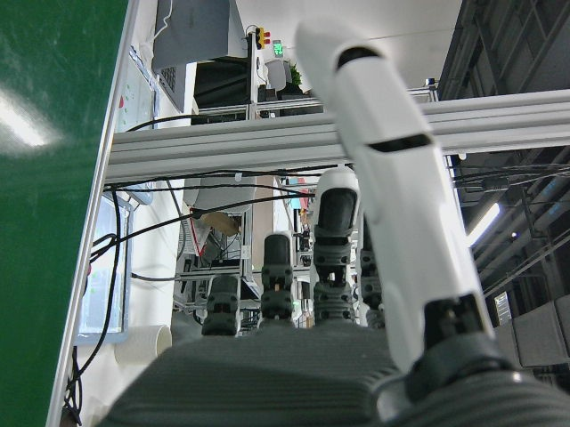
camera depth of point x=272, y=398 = 14 centimetres
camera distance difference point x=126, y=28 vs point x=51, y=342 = 15 centimetres
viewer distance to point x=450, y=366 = 9 centimetres
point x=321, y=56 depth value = 17 centimetres
